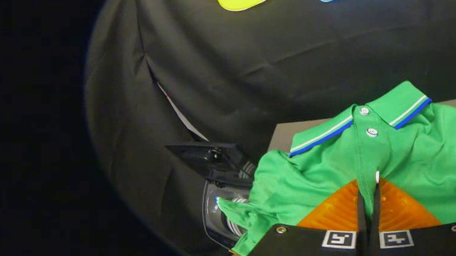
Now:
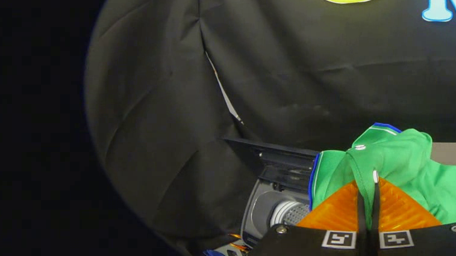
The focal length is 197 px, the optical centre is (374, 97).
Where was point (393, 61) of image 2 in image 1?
[304, 50]
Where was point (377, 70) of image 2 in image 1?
[292, 61]
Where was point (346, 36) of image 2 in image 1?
[255, 37]
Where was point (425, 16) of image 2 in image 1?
out of view
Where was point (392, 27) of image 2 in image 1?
[293, 17]
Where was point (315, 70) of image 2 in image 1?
[240, 75]
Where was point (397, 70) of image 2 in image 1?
[311, 57]
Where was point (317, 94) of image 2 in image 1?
[249, 96]
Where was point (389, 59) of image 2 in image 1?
[300, 48]
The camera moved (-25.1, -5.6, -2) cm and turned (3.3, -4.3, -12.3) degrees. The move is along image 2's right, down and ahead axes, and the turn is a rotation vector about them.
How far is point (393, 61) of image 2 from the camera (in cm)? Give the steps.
Same point in image 1: (304, 50)
Lens distortion: too large to triangulate
Depth ≈ 78.9 cm
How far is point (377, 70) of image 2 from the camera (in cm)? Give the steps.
Same point in image 1: (292, 61)
Lens distortion: too large to triangulate
Depth ≈ 80.6 cm
